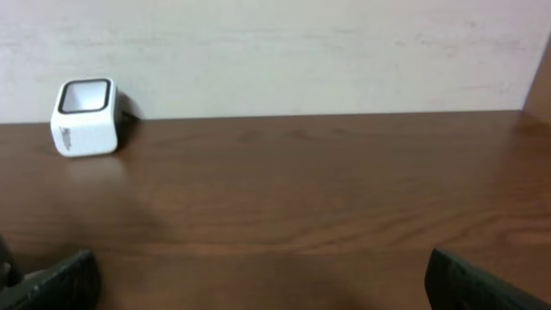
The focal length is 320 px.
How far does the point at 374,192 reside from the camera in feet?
1.318

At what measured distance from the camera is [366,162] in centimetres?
46.2

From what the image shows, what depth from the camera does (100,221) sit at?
35.1 centimetres

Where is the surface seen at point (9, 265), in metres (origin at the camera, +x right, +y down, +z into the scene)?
(-0.169, 0.070, 0.194)

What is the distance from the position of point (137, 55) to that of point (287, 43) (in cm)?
24.9

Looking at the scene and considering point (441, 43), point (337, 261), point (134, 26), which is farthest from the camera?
point (441, 43)

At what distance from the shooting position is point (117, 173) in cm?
43.3

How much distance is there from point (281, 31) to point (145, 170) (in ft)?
0.998

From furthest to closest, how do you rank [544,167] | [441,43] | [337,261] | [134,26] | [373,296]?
[441,43] > [134,26] > [544,167] > [337,261] > [373,296]

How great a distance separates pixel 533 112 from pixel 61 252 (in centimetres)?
76.2

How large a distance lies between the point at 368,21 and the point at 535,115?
0.355 metres

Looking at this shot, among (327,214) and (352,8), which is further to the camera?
(352,8)

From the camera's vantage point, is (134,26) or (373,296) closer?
(373,296)

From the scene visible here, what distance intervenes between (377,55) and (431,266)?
20.45 inches

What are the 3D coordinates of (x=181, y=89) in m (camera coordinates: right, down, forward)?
(-0.165, -0.115, 0.562)

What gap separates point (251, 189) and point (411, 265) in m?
0.195

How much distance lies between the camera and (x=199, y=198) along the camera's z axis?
0.389m

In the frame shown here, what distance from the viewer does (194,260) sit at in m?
0.306

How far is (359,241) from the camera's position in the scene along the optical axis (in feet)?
1.085

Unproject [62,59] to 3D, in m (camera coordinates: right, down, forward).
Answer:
(-0.357, -0.161, 0.523)

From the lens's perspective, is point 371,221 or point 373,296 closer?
point 373,296

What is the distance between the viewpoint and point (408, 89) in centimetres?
59.0

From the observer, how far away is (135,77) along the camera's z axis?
0.546 metres
